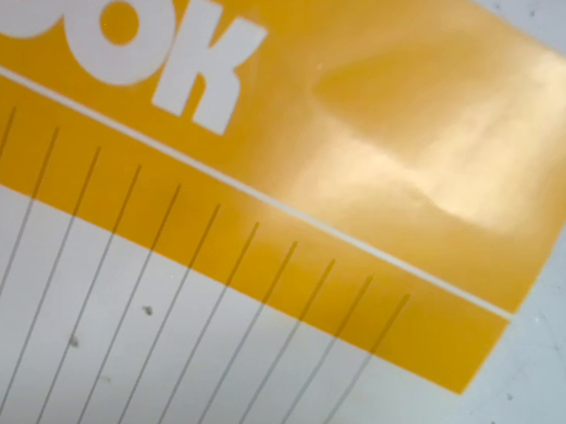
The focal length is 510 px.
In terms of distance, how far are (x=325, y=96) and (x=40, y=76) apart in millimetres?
56

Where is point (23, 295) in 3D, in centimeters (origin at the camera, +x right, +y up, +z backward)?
(-5.6, -1.7, -10.0)

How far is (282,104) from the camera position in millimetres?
106

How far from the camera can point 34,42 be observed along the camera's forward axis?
90 millimetres

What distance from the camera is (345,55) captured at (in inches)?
4.31

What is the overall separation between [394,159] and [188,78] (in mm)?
45

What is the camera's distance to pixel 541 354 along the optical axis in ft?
0.568

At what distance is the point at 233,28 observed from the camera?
101 mm

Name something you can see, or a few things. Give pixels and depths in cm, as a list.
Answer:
- shut yellow notebook (131, 163): 9.9 cm

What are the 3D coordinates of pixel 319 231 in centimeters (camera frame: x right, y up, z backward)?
(0.7, -0.4, -11.4)

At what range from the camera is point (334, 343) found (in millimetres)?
128

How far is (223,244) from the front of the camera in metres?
0.109

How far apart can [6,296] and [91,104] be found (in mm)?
43

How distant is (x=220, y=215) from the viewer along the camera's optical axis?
0.107 meters
